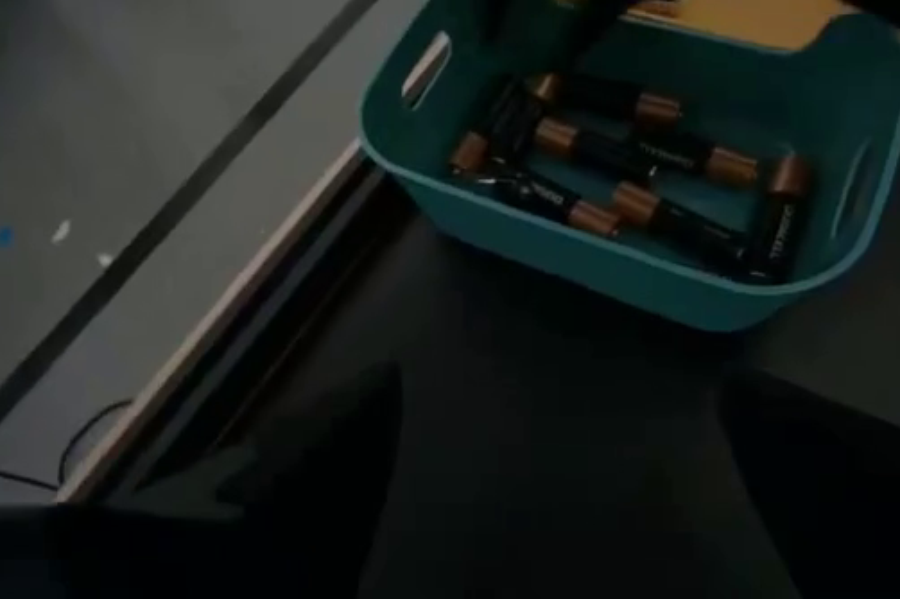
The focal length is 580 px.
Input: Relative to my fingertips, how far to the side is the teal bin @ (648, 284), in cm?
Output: right by 3.1 centimeters
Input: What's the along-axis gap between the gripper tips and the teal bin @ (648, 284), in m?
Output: about 0.063 meters
